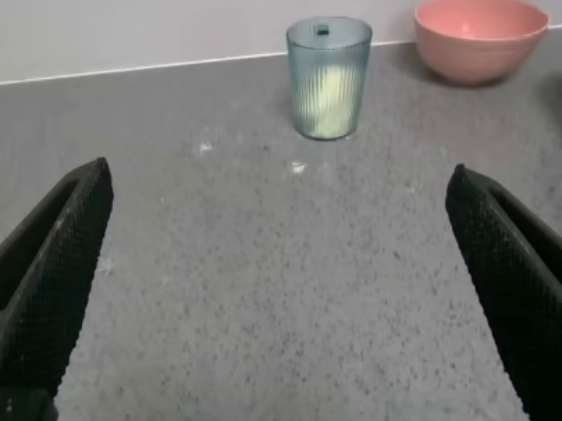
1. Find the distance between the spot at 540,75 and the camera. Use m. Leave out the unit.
0.577
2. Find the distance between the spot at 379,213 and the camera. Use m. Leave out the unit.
0.410
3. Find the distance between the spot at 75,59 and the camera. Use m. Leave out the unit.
0.635
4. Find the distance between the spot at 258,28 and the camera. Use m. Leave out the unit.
0.636
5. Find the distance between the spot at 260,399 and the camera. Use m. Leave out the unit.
0.289
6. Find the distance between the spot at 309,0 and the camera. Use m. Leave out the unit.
0.619
